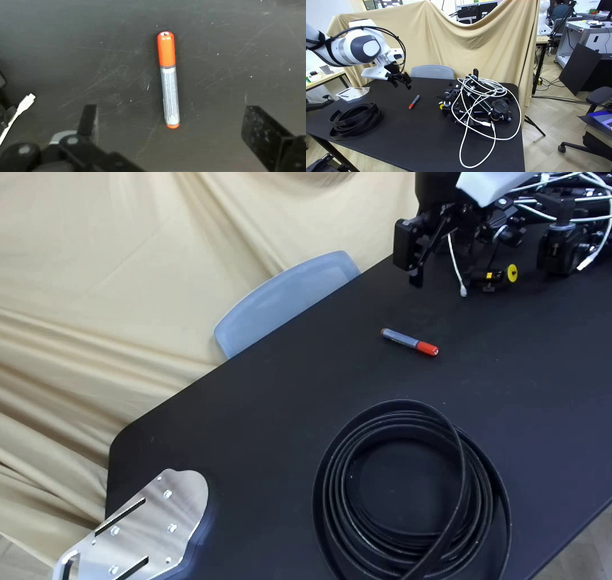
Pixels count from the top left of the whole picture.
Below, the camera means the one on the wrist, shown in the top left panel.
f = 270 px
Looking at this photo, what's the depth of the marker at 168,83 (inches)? 13 in
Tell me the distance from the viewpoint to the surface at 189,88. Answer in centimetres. 35 cm
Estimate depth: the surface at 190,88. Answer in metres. 0.35 m
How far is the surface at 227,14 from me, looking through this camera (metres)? 0.31 m
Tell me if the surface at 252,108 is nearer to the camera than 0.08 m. no
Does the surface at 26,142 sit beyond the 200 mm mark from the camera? yes
